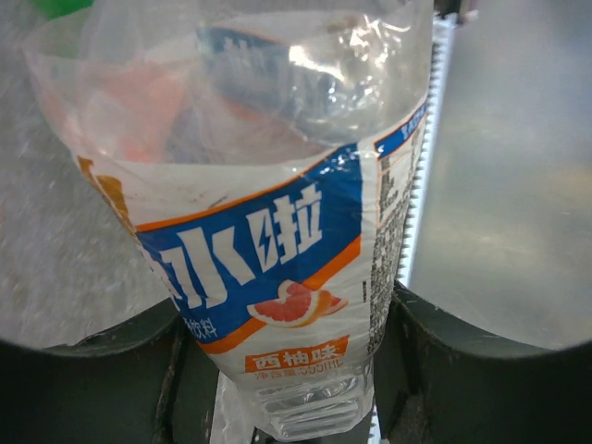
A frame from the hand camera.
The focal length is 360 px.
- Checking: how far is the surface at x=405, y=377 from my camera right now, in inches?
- 3.5 in.
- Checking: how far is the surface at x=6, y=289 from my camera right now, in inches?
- 11.4 in.
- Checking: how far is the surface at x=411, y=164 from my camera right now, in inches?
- 2.5 in.
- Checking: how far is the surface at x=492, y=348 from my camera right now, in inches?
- 2.6 in.
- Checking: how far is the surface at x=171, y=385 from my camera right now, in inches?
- 3.1 in.
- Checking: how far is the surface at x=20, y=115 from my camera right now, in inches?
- 11.8 in.
